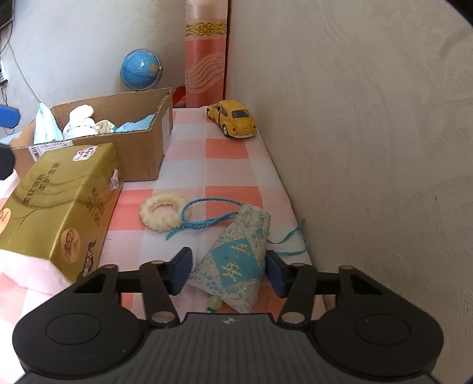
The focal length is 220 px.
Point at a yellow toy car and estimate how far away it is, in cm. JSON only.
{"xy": [233, 121], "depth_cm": 30.5}
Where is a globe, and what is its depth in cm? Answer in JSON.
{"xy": [140, 69], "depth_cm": 81.1}
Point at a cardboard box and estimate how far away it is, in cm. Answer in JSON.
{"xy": [142, 156], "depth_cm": 21.1}
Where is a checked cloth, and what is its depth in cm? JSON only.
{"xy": [226, 148], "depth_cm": 29.6}
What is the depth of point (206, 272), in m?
0.142
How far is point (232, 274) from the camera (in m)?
0.137
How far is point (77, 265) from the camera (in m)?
0.121
